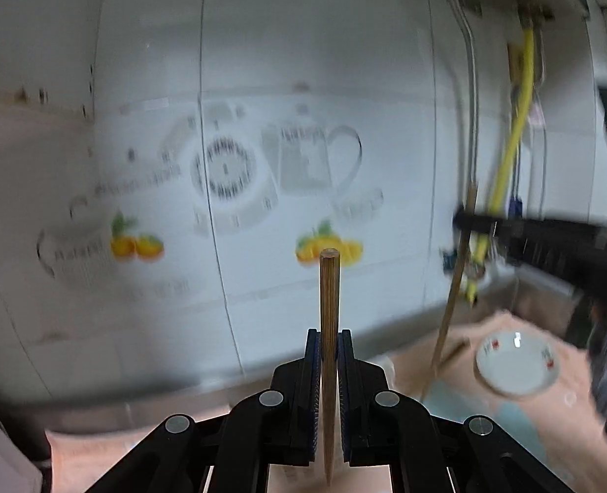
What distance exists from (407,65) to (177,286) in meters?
0.423

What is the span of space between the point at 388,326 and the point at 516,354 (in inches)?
11.87

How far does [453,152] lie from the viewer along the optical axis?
429 millimetres

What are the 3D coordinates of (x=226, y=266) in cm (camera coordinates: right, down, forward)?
(-9.3, 2.3, 35.8)

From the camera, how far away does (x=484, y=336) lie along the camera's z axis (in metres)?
0.522

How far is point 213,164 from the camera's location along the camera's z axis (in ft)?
1.041

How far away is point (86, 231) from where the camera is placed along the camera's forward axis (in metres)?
0.281

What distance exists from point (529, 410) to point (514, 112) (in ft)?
1.816

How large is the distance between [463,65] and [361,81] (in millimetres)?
212

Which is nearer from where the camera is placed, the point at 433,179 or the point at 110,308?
the point at 110,308

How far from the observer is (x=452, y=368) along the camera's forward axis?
1.623 ft

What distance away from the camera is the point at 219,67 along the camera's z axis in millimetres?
283

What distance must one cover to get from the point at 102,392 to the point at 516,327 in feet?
2.562

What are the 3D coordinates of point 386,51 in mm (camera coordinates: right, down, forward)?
(106, -267, 340)

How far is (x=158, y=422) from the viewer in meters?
0.354

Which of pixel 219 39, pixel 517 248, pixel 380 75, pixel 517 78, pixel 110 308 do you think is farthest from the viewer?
pixel 517 78

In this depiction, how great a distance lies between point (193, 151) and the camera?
0.304 m

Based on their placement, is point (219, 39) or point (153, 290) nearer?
point (219, 39)

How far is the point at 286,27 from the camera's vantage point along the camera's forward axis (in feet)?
0.954

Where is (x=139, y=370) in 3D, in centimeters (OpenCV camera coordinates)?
(-23.2, 16.6, 35.1)

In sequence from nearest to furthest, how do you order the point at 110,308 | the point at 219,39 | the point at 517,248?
the point at 517,248
the point at 219,39
the point at 110,308

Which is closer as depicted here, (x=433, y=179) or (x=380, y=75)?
(x=380, y=75)

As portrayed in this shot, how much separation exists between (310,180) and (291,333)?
21.4 centimetres
